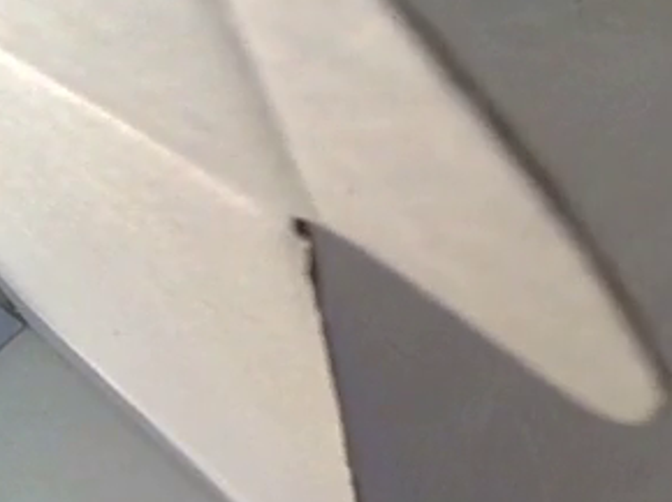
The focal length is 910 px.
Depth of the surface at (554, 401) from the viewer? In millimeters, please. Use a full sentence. In this image, the depth of the surface at (554, 401) is roughly 195 mm.
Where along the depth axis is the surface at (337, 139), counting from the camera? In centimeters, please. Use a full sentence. Measured from the camera, the surface at (337, 139) is 23 cm away.
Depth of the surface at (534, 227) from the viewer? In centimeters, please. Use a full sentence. Looking through the camera, the surface at (534, 227) is about 21 cm away.
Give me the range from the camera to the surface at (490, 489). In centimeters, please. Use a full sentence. The distance between the lens and the surface at (490, 489) is 20 cm.
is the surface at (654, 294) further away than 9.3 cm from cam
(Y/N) Y
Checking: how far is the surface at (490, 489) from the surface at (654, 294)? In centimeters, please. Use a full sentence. A string stretched from the surface at (490, 489) to the surface at (654, 294) would measure 6 cm.
